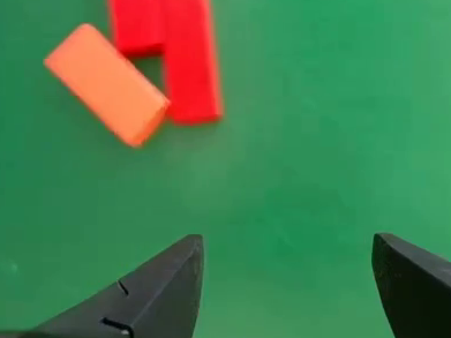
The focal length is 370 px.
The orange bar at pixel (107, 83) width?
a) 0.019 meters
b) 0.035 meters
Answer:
b
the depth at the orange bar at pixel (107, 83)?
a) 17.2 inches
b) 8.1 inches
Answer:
b
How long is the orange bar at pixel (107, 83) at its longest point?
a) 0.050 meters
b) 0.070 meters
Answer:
b
